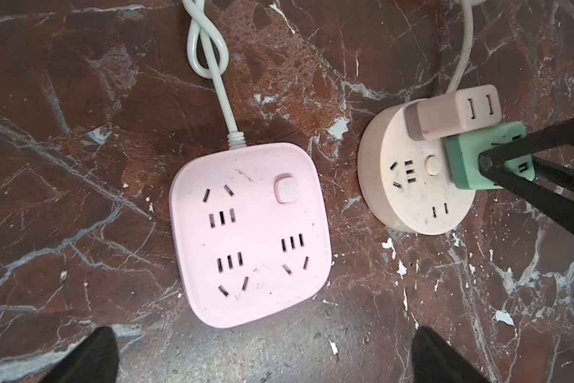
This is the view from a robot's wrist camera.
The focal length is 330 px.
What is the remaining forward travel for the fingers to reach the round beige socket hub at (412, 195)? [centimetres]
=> 14.9
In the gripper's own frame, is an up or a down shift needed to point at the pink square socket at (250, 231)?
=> down
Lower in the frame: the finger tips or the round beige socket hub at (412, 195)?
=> the finger tips
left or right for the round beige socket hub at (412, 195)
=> right
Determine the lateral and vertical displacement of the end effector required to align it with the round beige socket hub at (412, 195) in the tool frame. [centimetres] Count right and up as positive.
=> [11.4, -4.6]
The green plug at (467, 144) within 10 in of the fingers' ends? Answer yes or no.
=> yes
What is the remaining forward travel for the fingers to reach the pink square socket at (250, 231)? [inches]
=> 4.0
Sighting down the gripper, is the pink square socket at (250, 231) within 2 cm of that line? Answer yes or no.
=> no
